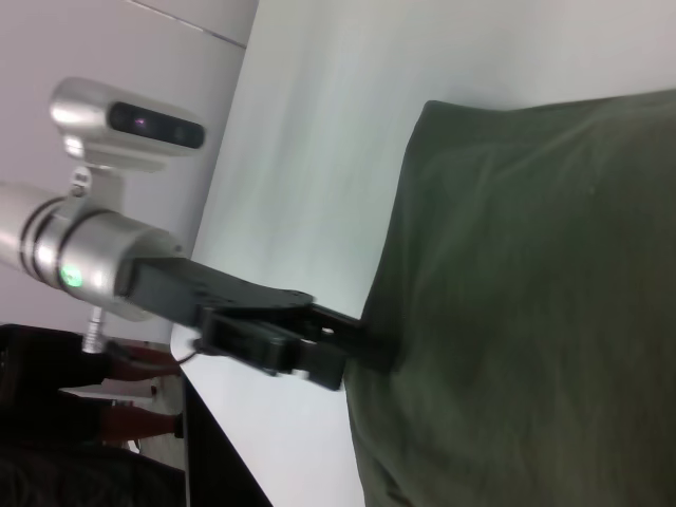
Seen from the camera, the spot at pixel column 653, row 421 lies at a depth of 9.7 in.
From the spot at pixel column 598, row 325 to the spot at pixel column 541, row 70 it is 5.7 in.
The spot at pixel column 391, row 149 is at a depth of 17.8 in.
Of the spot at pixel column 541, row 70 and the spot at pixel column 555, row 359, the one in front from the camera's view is the spot at pixel column 555, row 359.
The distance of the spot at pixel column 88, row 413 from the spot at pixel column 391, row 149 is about 93.3 in.
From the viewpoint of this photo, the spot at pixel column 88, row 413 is 97.7 in away.
